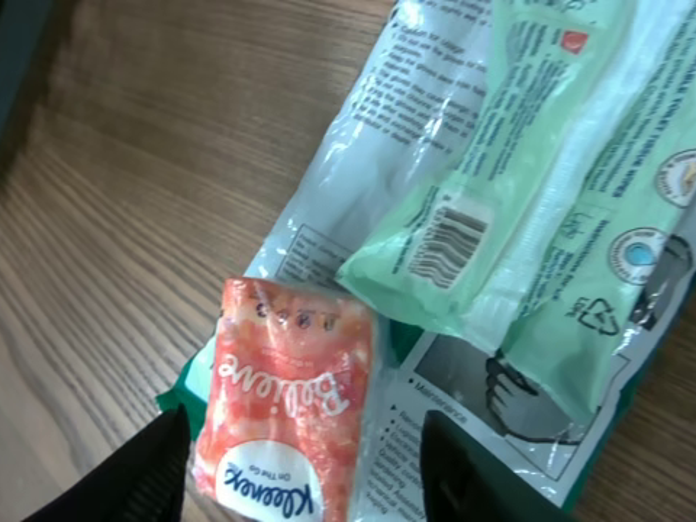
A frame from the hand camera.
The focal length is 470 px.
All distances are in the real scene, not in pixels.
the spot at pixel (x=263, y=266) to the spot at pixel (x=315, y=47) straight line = 99 mm
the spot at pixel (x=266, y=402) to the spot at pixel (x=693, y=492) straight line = 121 mm
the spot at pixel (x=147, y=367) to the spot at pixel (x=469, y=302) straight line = 164 mm
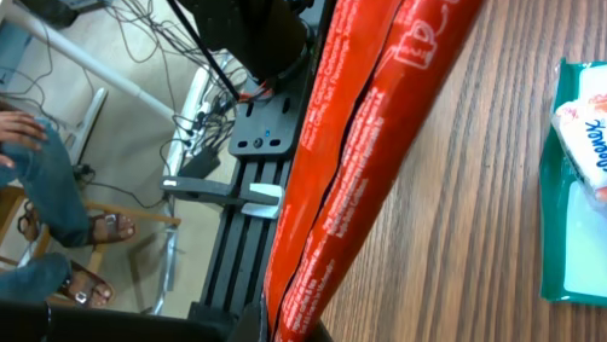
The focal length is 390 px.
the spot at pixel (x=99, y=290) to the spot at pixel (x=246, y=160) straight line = 1179 mm
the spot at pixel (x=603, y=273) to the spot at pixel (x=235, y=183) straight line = 252 mm
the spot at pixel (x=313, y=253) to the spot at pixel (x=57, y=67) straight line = 3635 mm
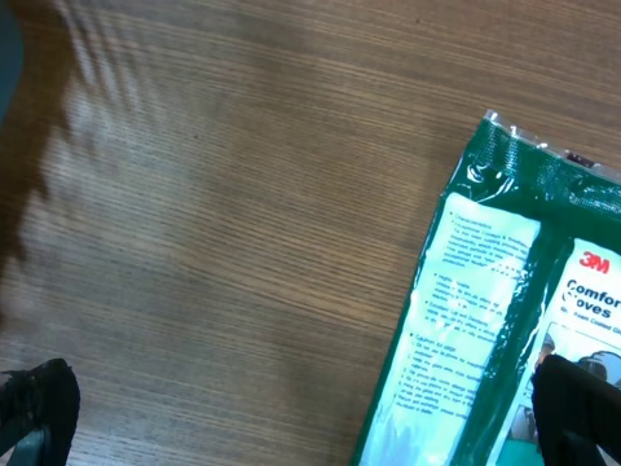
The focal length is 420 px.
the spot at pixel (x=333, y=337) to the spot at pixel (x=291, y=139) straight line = 111 mm
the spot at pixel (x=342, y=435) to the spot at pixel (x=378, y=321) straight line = 65 mm
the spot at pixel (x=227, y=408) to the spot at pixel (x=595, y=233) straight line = 219 mm
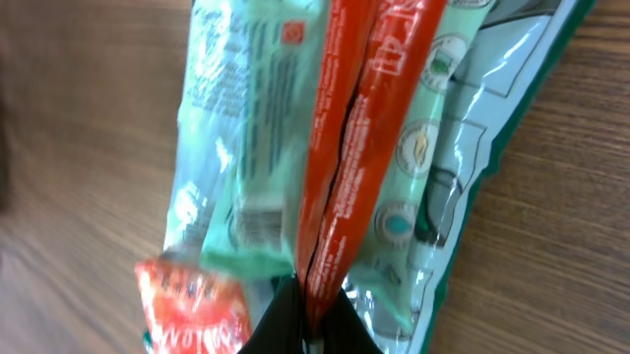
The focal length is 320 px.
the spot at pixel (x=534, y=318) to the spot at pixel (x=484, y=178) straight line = 50 mm
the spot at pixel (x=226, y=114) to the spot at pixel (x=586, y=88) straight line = 118 mm
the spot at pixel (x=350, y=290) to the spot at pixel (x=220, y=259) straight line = 46 mm
